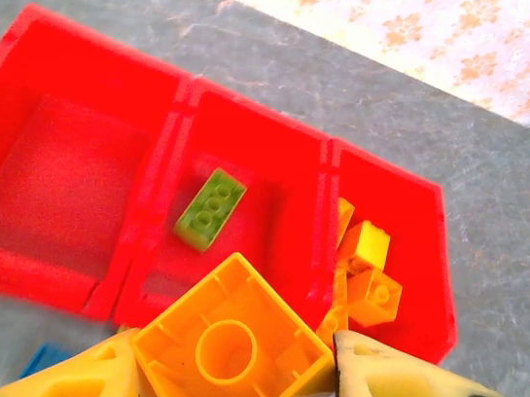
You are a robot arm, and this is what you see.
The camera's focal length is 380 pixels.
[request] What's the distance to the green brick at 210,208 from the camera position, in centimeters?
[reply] 31.0 cm
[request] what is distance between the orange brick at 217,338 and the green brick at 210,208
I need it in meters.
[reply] 0.230 m
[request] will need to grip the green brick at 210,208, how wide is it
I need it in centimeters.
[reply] 3.1 cm
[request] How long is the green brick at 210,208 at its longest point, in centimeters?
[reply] 6.9 cm
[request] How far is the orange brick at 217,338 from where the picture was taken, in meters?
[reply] 0.083 m
